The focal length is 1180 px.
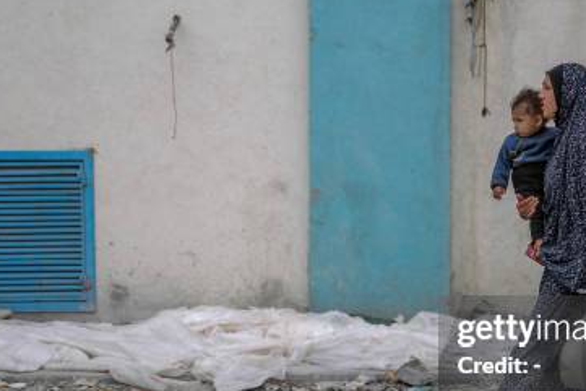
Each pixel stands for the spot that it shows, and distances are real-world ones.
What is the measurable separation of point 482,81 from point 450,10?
0.54m

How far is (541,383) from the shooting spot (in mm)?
4840

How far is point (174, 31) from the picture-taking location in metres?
8.23

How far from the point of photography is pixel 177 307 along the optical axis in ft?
27.4

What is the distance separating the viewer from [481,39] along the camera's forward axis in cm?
817

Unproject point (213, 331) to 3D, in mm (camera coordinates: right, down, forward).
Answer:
(-520, 893, 7731)

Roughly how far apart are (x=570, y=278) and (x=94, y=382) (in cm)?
330

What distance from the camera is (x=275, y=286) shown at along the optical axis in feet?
27.3

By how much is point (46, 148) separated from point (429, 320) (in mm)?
2920

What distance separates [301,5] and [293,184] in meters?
1.24

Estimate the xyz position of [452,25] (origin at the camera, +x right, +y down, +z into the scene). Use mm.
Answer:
(1107, -1185, 8202)

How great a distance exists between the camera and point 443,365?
23.5 ft

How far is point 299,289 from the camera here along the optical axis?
27.3 feet

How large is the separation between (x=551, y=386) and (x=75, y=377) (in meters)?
3.28

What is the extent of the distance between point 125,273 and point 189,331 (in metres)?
0.87

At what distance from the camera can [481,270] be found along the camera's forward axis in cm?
828

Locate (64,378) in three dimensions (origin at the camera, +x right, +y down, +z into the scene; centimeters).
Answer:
(-136, 110, 708)

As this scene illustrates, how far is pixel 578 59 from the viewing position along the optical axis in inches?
320
